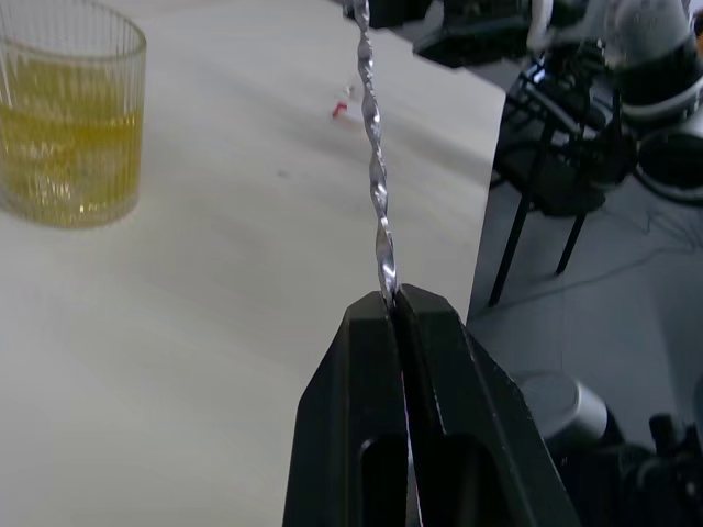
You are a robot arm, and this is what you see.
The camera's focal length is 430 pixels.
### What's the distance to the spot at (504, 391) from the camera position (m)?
0.064 m

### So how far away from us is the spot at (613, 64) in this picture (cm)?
33.0 cm

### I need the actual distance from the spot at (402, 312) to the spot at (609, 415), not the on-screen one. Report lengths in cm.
41.4 cm

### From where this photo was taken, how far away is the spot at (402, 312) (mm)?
81 mm

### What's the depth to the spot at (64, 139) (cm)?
19.4 cm

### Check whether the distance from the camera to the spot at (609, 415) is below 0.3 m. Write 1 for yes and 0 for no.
0

